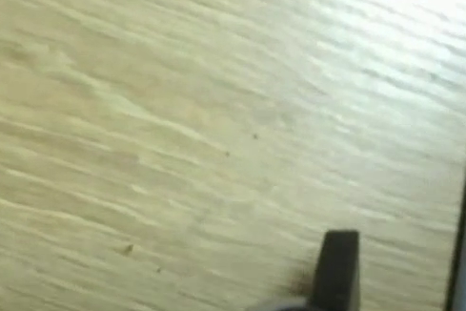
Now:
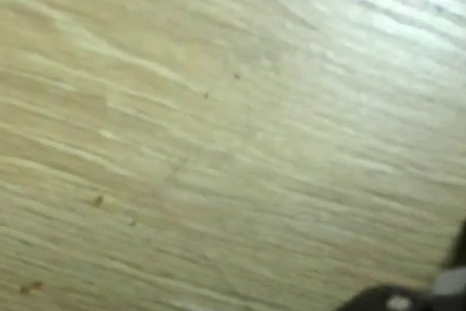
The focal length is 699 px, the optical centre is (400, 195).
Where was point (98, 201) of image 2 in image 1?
[128, 250]
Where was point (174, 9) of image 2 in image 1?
[200, 78]
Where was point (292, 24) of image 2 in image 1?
[304, 90]
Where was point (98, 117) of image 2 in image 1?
[130, 173]
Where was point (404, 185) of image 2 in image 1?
[404, 232]
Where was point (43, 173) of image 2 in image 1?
[79, 224]
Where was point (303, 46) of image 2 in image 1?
[314, 109]
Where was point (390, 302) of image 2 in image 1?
on the gripper
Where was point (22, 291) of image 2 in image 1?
out of view
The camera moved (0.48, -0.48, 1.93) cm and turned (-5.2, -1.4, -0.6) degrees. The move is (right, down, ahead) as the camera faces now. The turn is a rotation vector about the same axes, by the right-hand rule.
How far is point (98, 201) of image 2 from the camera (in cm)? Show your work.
Same point in image 1: (128, 250)
Lens distortion: small
Corrected for the turn = (128, 250) rotated by (5.2, 1.4, 0.6) degrees = (148, 184)
Disparity in x = 148 - 98 = 50 px
Pixels from centre = 148 - 400 = -252 px
Depth = (focal length * move right - pixels from centre * move ahead) / disparity = (699 * 0.48 - (-252) * 1.93) / 50 = (335.52 - (-486.36)) / 50 = 821.88 / 50 = 16.4 cm
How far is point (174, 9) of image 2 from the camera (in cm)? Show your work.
Same point in image 1: (200, 78)
Lens distortion: small
Corrected for the turn = (200, 78) rotated by (5.2, 1.4, 0.6) degrees = (216, 11)
Disparity in x = 216 - 174 = 42 px
Pixels from centre = 216 - 400 = -184 px
Depth = (focal length * move right - pixels from centre * move ahead) / disparity = (699 * 0.48 - (-184) * 1.93) / 42 = (335.52 - (-355.12)) / 42 = 690.64 / 42 = 16.4 cm
